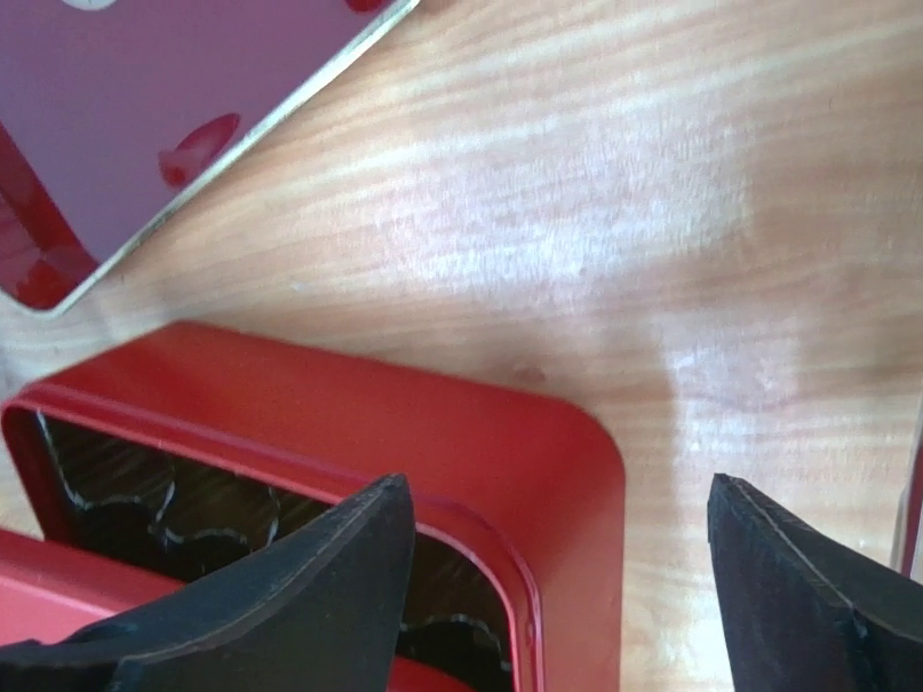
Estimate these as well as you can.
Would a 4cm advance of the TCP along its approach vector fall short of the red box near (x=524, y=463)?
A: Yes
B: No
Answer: B
